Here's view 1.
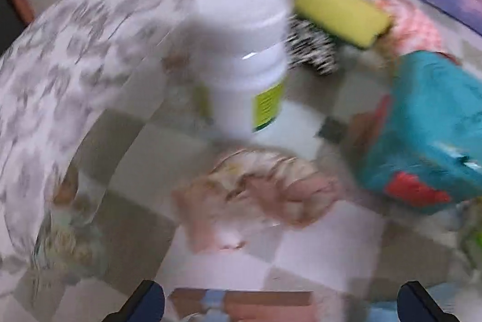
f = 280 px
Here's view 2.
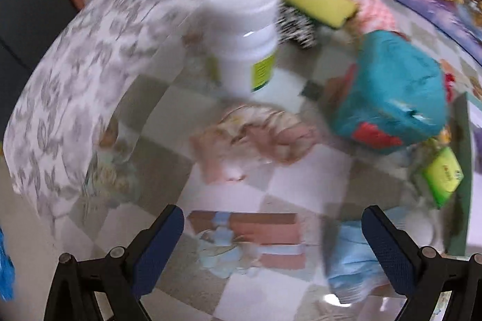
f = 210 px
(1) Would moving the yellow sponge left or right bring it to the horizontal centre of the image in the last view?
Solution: left
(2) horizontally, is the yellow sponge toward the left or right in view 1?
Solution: right
